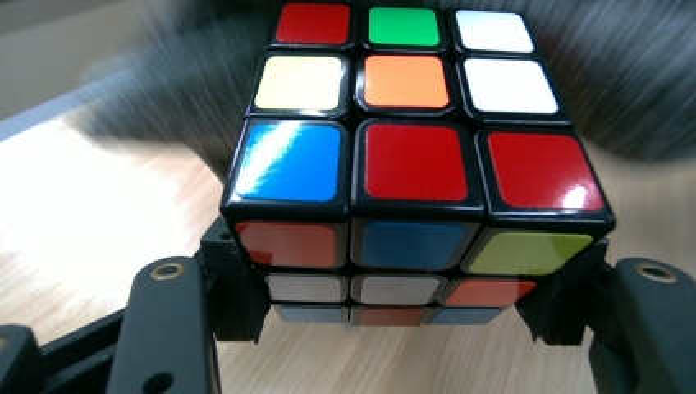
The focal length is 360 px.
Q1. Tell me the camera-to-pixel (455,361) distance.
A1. Approximately 16.2 cm.

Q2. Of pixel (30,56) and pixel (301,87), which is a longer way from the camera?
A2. Pixel (30,56).

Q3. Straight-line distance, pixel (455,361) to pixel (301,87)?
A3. Approximately 15.1 cm.

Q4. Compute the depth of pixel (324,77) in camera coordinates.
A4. Approximately 6.0 cm.

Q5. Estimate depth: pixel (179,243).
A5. Approximately 23.5 cm.

